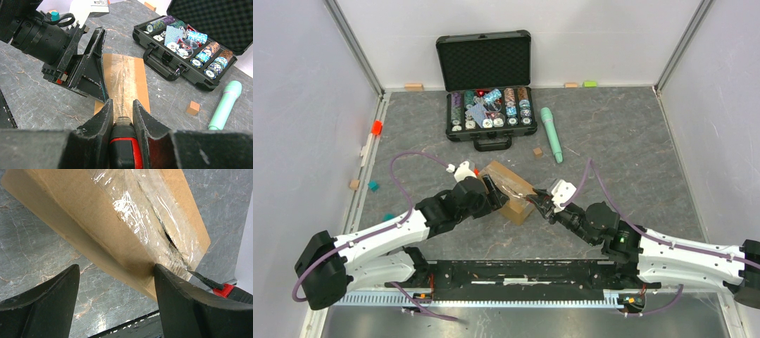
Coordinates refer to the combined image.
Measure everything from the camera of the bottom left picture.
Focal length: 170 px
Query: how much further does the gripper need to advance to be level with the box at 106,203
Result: 0.008 m
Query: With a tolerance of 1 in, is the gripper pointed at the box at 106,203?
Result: No
